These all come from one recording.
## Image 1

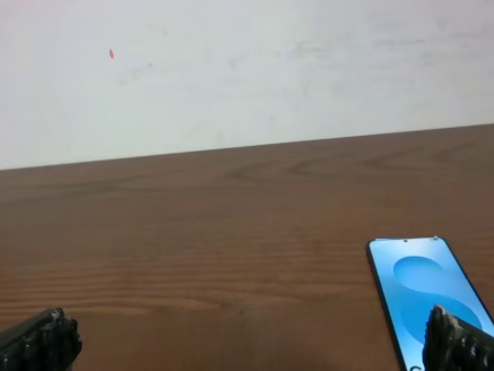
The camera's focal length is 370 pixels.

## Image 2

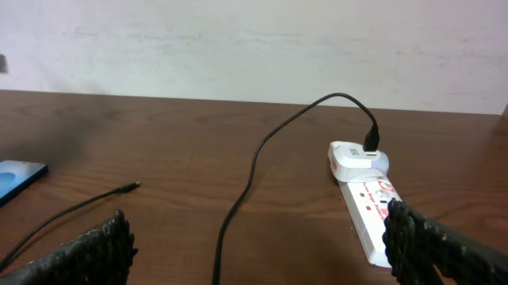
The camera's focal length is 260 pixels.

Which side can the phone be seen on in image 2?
Left.
